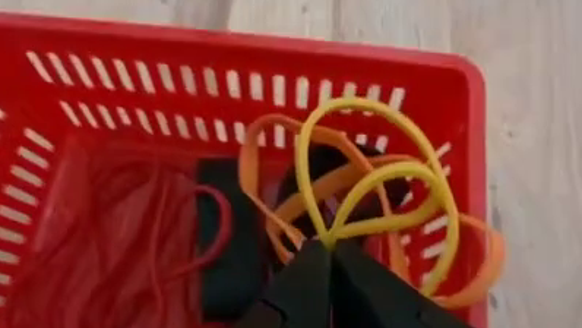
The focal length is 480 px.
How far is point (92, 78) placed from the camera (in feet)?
0.494

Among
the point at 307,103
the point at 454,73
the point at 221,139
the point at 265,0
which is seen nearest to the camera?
the point at 454,73

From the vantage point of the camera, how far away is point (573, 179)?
17.8cm

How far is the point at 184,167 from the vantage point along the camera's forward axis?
0.579 ft

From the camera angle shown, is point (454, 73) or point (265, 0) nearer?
point (454, 73)

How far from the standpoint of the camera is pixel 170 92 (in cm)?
15.2

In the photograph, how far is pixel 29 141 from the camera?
163 mm

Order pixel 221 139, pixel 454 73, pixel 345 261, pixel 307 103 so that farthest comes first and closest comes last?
pixel 221 139 → pixel 307 103 → pixel 454 73 → pixel 345 261

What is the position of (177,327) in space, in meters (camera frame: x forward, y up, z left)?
(0.154, -0.054, 0.038)

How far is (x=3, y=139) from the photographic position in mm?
152

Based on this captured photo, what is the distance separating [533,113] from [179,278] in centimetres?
14.9

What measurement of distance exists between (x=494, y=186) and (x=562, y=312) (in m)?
0.048

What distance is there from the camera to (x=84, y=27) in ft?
0.443

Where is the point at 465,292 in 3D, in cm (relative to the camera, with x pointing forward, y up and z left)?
(10.1, -2.7, -3.7)

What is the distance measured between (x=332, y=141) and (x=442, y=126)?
0.103ft

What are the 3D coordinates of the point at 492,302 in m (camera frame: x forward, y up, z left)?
(0.160, -0.047, -0.068)

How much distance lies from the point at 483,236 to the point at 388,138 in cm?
5.2

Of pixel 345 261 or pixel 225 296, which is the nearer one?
pixel 345 261

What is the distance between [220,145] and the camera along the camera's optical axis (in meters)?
0.172

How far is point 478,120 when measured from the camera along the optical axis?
123mm

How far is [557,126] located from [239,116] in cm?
12.4

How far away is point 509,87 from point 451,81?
78 millimetres
